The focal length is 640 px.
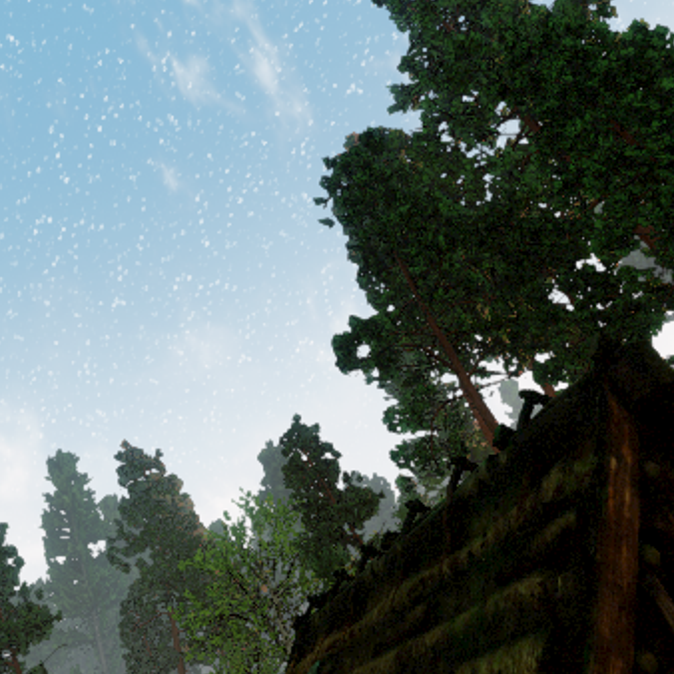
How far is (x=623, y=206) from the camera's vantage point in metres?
32.7

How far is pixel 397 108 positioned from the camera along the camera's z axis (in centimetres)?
6428

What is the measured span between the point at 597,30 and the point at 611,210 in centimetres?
853

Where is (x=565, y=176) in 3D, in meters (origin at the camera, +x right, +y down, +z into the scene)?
(10.19, -7.13, 30.88)

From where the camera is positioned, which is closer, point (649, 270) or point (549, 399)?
point (549, 399)

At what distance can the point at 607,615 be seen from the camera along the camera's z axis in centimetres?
542

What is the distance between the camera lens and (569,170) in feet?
107

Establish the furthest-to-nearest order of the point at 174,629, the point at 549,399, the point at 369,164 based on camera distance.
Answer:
the point at 174,629
the point at 369,164
the point at 549,399

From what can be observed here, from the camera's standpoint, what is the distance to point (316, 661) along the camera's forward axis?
42.1ft

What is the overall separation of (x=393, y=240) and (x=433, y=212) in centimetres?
296

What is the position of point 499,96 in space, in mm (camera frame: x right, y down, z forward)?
(8632, -12909, 37090)

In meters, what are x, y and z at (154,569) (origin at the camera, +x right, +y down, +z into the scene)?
(-22.55, 28.64, 74.43)

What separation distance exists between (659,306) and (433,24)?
38134 millimetres

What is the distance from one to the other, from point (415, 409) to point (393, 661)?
103 ft

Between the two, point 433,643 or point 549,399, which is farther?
point 549,399

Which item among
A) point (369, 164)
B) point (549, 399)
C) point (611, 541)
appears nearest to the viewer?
point (611, 541)

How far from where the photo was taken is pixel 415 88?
63.9m

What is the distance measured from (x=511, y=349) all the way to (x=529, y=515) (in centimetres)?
3258

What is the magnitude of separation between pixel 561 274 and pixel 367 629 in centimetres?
2750

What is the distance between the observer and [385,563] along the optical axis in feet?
39.7

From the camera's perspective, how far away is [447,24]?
63.0 m

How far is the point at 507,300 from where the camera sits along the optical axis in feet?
122

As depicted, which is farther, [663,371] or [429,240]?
[429,240]
